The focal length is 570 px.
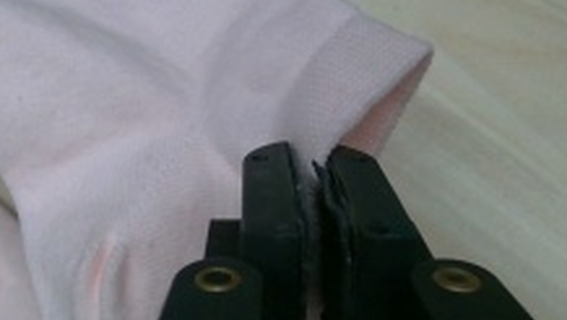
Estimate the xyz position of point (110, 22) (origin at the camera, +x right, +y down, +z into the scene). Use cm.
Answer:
(-3.9, -3.1, 12.4)

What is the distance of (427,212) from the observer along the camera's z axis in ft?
0.558

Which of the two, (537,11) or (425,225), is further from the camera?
(537,11)

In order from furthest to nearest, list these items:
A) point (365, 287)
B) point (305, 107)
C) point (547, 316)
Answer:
point (547, 316) → point (305, 107) → point (365, 287)

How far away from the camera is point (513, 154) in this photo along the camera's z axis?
0.174 metres

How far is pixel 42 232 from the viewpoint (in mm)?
98

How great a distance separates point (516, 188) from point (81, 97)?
0.418 ft

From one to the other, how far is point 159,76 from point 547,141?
12.4cm

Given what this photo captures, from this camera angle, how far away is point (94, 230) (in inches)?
3.69

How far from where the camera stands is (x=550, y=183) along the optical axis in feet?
0.562

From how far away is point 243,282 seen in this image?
6.6 centimetres

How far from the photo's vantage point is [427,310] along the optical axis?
6.4cm

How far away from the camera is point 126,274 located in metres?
0.090

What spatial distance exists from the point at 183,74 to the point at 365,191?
0.158ft

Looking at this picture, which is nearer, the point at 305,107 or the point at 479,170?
the point at 305,107

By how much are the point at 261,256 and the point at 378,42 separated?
0.044 meters

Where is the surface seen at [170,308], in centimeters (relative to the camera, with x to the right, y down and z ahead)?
(-1.2, 1.6, 6.1)

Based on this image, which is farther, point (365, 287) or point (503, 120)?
point (503, 120)

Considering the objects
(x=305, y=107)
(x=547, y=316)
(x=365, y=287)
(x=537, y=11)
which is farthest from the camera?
(x=537, y=11)

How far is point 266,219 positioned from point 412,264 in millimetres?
19

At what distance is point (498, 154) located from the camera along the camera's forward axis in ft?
0.573

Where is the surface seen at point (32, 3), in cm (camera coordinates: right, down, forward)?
(-5.7, -3.5, 12.5)

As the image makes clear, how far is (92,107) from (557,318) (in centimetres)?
13.5
